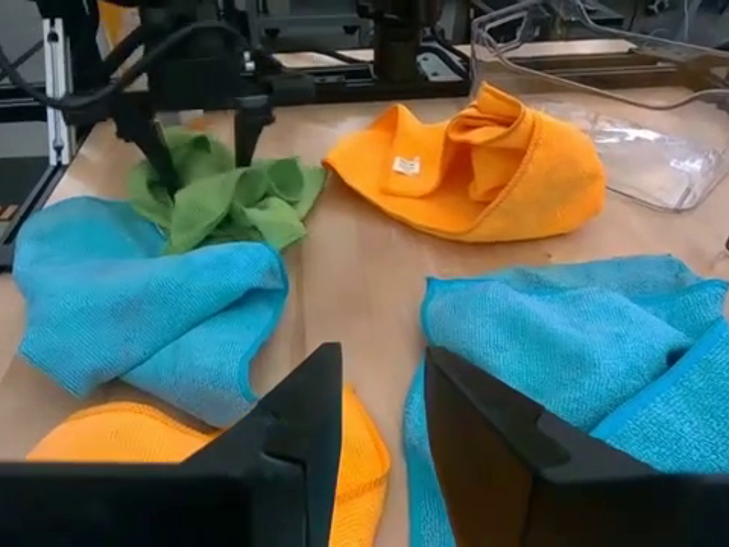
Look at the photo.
[INFO] towel pixel: x=237, y=198
[INFO] the point at x=204, y=49 depth: 0.301 m
